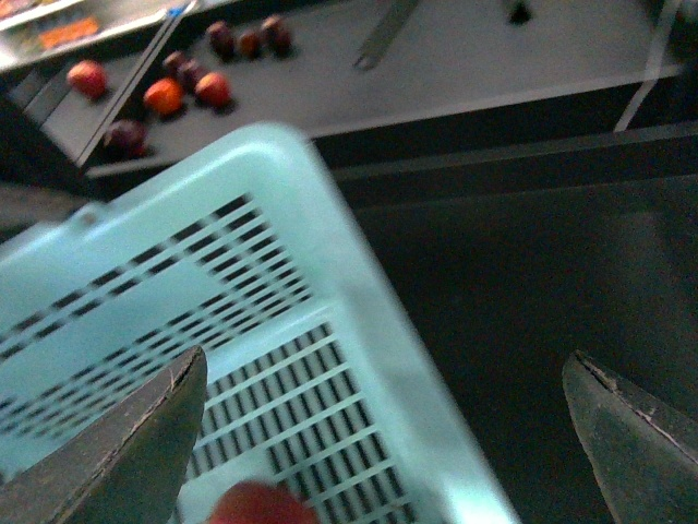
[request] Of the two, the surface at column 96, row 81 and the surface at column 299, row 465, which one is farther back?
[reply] surface at column 96, row 81
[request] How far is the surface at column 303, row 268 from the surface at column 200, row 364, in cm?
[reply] 21.2
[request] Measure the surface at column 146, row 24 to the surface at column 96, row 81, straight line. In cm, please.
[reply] 24.0
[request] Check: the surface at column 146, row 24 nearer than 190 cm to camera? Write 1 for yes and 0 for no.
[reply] 1
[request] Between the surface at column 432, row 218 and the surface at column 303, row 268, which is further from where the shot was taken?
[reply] surface at column 432, row 218
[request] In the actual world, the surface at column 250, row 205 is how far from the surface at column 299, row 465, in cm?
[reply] 21.3
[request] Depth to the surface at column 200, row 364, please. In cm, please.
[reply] 9.8
